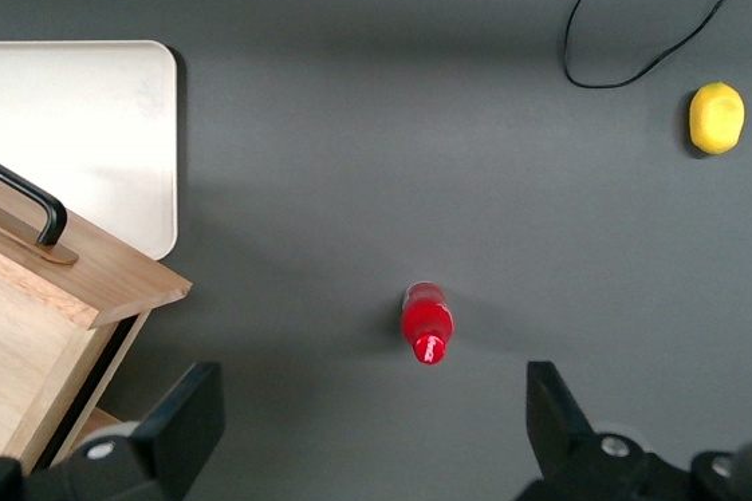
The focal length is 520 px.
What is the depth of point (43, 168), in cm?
63.1
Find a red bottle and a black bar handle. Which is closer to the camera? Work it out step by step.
Red bottle: at (426, 318), depth ≈ 48.9 cm
Black bar handle: at (56, 215), depth ≈ 36.9 cm
Comparison: 36.9 < 48.9
Closer: black bar handle
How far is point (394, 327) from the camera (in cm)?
63.0
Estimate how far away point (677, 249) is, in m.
0.63
